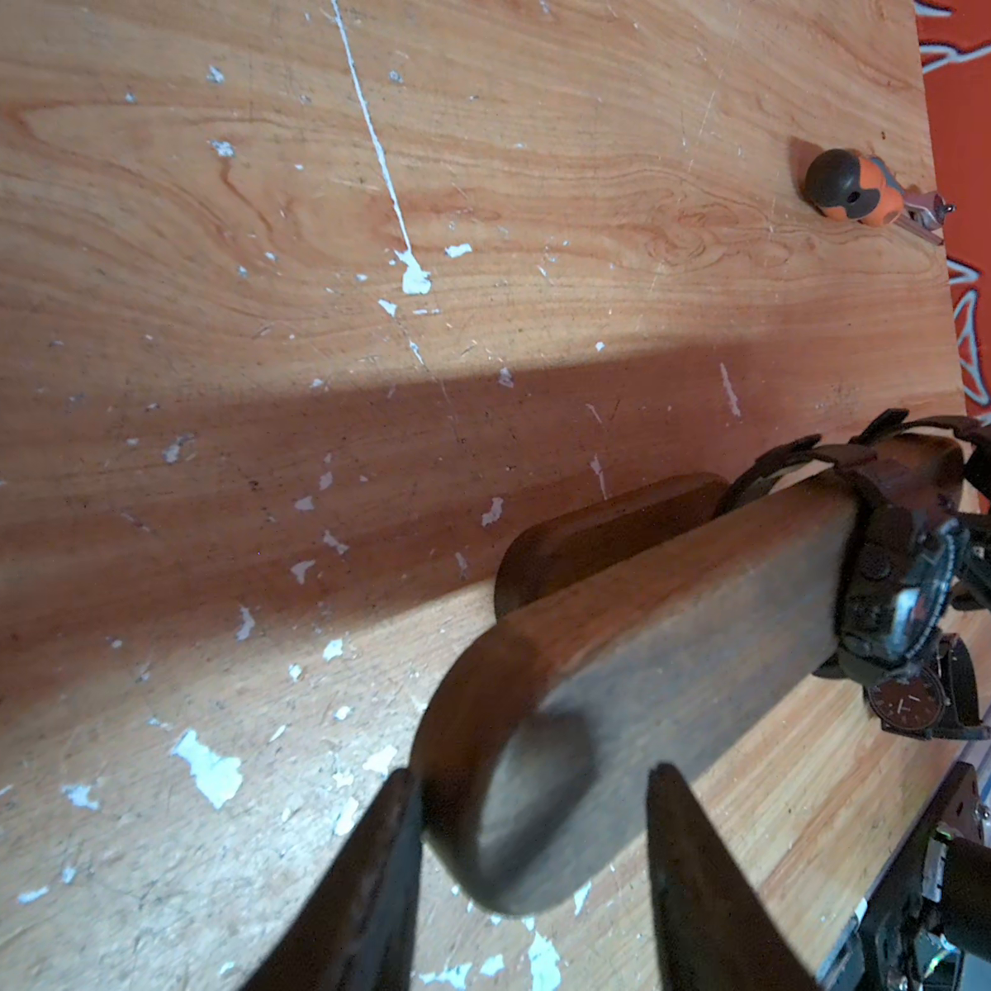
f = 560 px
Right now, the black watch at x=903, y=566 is 121 mm from the gripper tips.
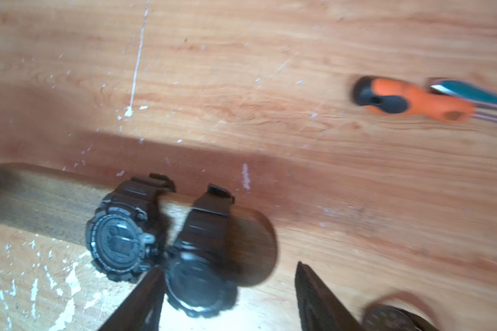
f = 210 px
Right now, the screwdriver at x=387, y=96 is 221 mm from the gripper tips.
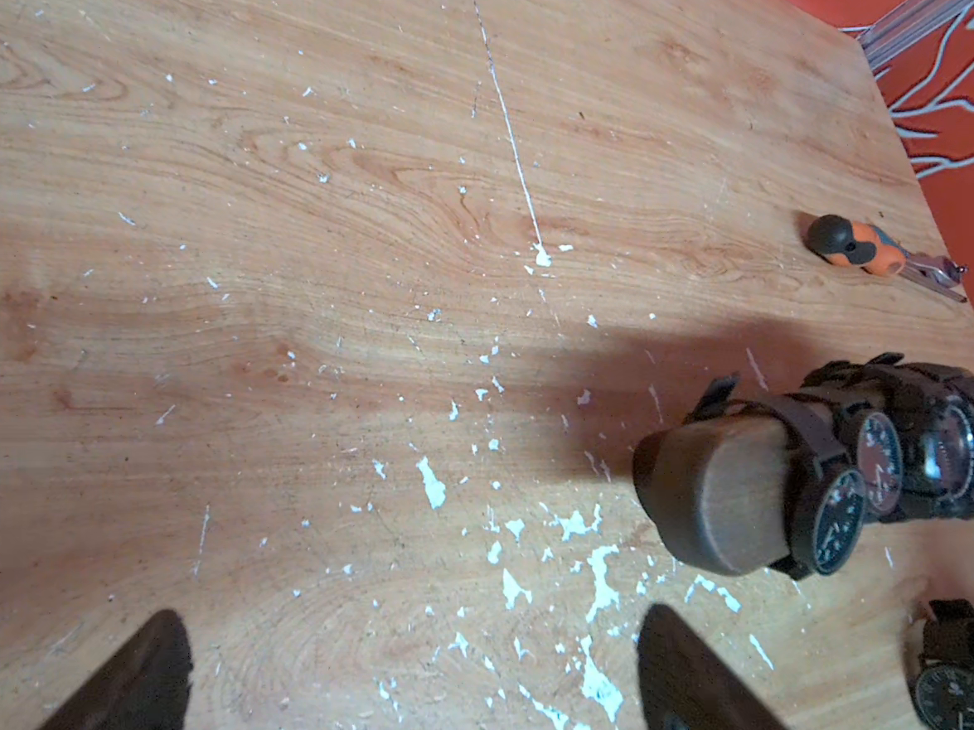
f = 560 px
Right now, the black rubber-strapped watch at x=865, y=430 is 230 mm from the gripper tips.
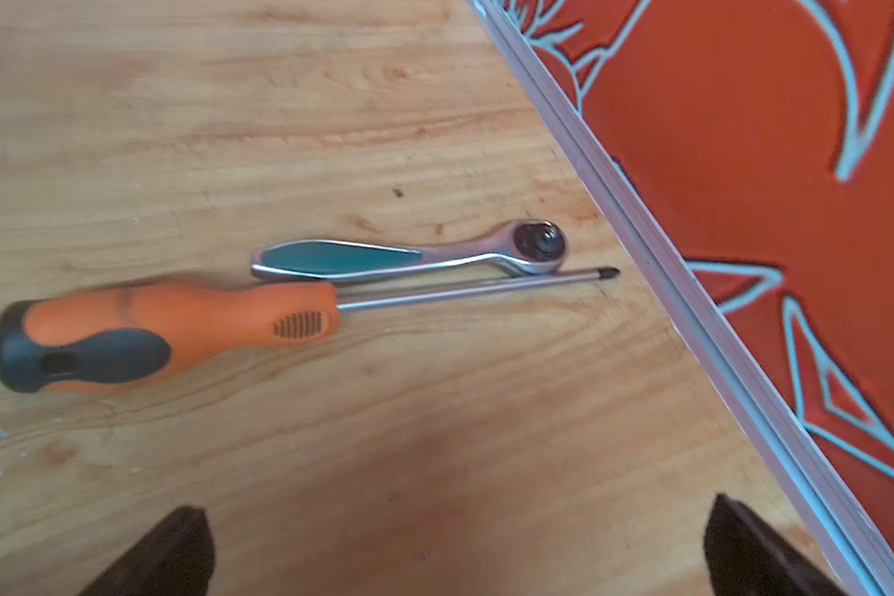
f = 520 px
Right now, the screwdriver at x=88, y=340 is 144 mm from the gripper tips.
